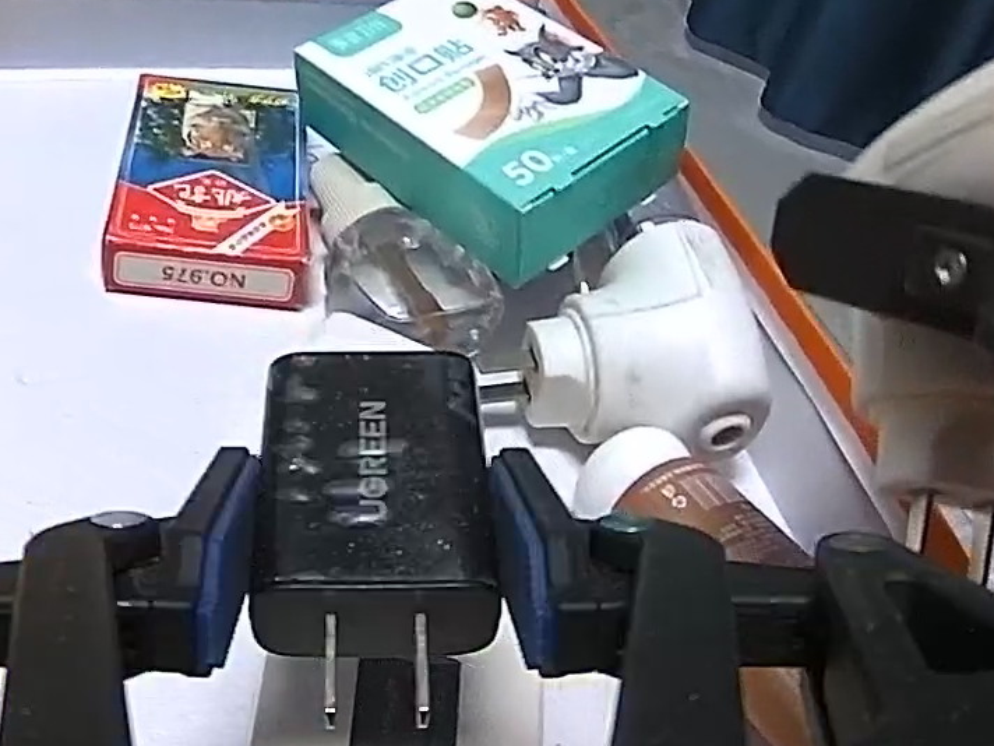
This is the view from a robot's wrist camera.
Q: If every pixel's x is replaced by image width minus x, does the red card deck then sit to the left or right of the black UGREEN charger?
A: right
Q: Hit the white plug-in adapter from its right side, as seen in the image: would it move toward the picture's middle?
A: yes
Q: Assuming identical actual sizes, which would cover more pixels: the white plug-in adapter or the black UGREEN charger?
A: the black UGREEN charger
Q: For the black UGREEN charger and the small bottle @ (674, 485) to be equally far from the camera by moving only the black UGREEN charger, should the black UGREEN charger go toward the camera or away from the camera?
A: away from the camera
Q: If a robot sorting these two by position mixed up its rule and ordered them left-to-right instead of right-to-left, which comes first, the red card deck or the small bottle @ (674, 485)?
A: the red card deck
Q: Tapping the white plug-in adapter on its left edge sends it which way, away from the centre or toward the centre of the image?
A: away from the centre
